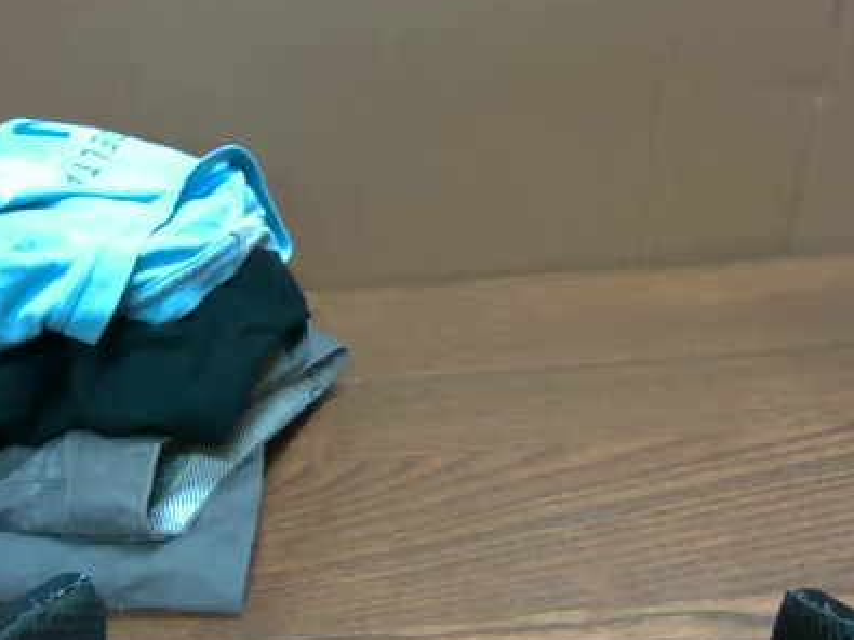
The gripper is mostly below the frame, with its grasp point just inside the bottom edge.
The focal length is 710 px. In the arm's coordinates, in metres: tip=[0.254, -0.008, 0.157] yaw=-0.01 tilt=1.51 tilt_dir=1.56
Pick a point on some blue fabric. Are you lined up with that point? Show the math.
Blue fabric: at (74, 225)
Spot straight below the gripper: below the image
Offset right in the image ≈ -0.180 m
Offset up in the image ≈ 0.264 m
Image right, in the arm's axes = (cos(yaw), sin(yaw)) = (cos(-0.01), sin(-0.01)) = (1.000, -0.010)
Image up, in the arm's axes = (-sin(yaw), cos(yaw)) = (0.010, 1.000)
Move = offset right · image right + offset up · image up = -0.180 · (1.000, -0.010) + 0.264 · (0.010, 1.000) = (-0.177, 0.266) m
New position = tip + move = (0.254, -0.008) + (-0.177, 0.266) = (0.077, 0.258) m
Length of the move = √((-0.177)² + 0.266²) = 0.320 m
Lined up (within 0.02 m)? 0.320 ≥ 0.02, so no
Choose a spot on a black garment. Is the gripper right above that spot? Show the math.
Black garment: at (161, 383)
Spot straight below the gripper: below the image
Offset right in the image ≈ -0.129 m
Offset up in the image ≈ 0.206 m
Image right, in the arm's axes = (cos(yaw), sin(yaw)) = (cos(-0.01), sin(-0.01)) = (1.000, -0.010)
Image up, in the arm's axes = (-sin(yaw), cos(yaw)) = (0.010, 1.000)
Move = offset right · image right + offset up · image up = -0.129 · (1.000, -0.010) + 0.206 · (0.010, 1.000) = (-0.127, 0.207) m
New position = tip + move = (0.254, -0.008) + (-0.127, 0.207) = (0.127, 0.199) m
Length of the move = √((-0.127)² + 0.207²) = 0.243 m
Lined up (within 0.02 m)? 0.243 ≥ 0.02, so no
